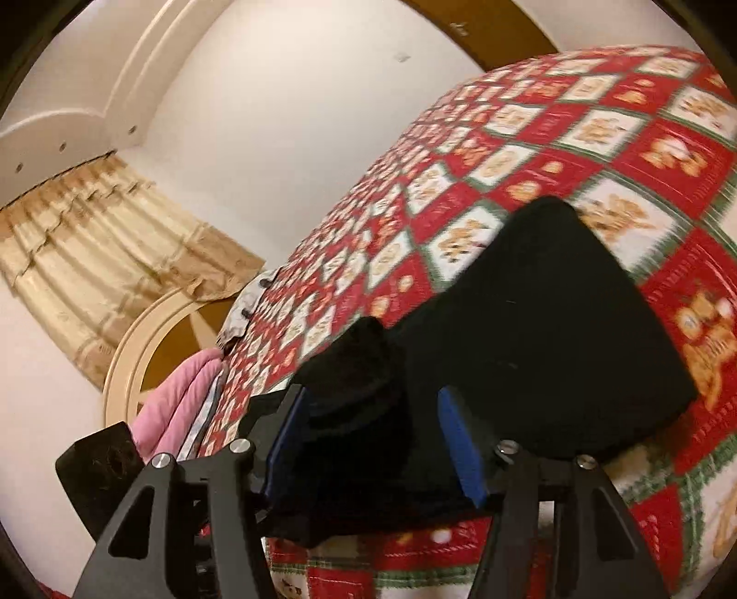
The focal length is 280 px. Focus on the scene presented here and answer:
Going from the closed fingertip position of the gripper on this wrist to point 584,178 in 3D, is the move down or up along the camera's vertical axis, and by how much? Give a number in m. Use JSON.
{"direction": "up", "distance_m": 0.149}

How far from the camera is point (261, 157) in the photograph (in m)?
2.029

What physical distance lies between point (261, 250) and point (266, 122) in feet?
3.837

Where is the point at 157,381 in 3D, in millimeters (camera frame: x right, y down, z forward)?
(-1029, 310, 1053)

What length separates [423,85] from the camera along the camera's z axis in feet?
5.538

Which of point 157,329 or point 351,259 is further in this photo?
point 157,329

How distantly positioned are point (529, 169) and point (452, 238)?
0.114 m

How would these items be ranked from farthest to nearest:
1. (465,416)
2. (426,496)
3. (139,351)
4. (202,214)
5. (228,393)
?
(202,214) > (139,351) > (228,393) > (426,496) > (465,416)

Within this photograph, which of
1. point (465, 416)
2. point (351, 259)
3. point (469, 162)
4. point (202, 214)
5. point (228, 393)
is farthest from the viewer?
point (202, 214)

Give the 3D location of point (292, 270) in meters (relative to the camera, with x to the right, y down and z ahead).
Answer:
(-0.327, -0.193, 1.141)

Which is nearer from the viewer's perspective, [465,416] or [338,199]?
[465,416]

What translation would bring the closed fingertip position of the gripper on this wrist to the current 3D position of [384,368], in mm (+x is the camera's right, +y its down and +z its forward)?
(7, -5, 43)

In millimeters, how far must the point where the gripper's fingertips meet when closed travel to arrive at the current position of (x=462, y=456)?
57

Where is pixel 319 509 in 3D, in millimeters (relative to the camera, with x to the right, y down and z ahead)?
(-31, 115, 138)

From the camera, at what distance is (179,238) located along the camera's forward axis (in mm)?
1598

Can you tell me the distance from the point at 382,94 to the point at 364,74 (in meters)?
0.234

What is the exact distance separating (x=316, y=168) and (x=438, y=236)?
2.223 metres

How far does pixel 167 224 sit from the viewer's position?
1.559m

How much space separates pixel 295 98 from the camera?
174.4 cm

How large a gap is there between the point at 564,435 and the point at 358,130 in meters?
2.419

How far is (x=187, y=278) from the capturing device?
1.540 m

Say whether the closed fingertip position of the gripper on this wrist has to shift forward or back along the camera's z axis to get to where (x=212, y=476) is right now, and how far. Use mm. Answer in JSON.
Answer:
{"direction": "back", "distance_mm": 70}

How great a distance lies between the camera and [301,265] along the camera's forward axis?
1.044 metres

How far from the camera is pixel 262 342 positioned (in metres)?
0.764

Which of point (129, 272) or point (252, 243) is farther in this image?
point (252, 243)

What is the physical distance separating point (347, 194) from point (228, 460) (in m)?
1.360

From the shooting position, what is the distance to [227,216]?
2.303m
